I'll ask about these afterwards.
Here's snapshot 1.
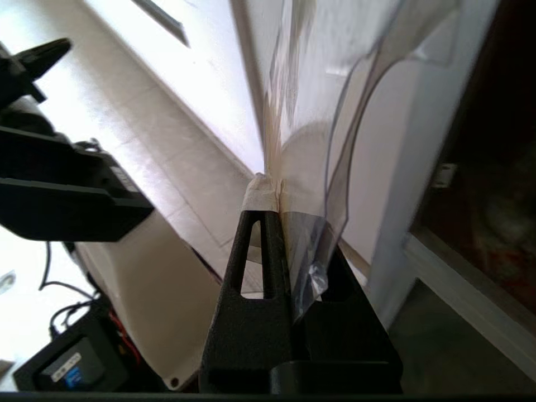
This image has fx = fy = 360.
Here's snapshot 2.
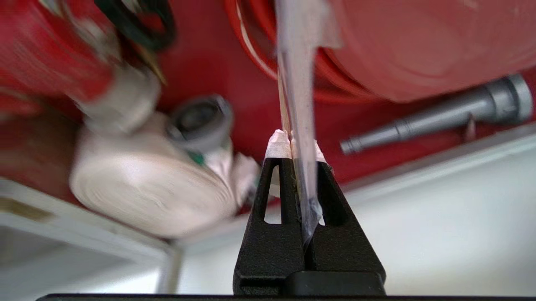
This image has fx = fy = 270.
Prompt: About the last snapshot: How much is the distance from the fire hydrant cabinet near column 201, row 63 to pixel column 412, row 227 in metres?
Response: 0.42 m

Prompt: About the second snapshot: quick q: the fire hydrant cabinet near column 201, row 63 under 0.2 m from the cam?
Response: no

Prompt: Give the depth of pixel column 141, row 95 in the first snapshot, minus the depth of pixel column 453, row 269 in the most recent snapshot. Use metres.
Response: 1.82 m

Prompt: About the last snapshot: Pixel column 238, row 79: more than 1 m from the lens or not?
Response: no

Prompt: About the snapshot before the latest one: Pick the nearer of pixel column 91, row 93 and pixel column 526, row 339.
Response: pixel column 526, row 339

